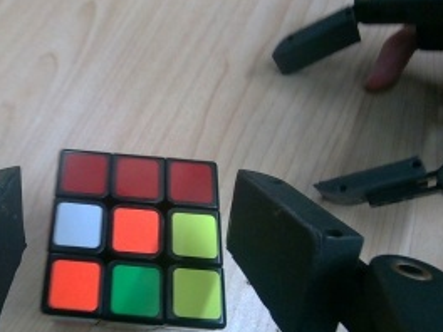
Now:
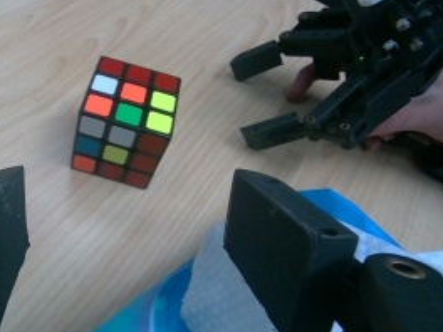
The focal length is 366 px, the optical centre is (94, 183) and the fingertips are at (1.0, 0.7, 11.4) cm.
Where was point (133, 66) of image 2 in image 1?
[124, 156]
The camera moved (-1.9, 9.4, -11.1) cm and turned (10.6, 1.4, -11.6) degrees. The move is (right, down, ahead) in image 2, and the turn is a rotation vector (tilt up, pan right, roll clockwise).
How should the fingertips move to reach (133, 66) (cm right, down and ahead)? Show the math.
In image 1: (124, 156)
Lens distortion: small
Without the rotation = (124, 156) rotated by (-10.6, -1.4, 11.6) degrees = (113, 229)
Parallax in y = 229 - 66 = 163 px
Pixels from centre = 229 - 183 = 46 px
Depth = (focal length × move down - pixels from centre × move ahead) / parallax = (366 × 9.4 - 46 × (-11.1)) / 163 = (3440.4 - (-510.6)) / 163 = 3951 / 163 = 24.2 cm
Right of the camera = (x - centre x) × depth / focal length = (133 - 94) × 24.2 / 366 = 2.6 cm
Down from the camera = (y - centre y) × depth / focal length = (66 - 183) × 24.2 / 366 = -7.7 cm
Offset = (right, down, depth) - fingertips = (2.6, -7.7, 24.2) - (1.0, 0.7, 11.4) = (1.6, -8.4, 12.8) cm
Is that point where the fingertips would close? no
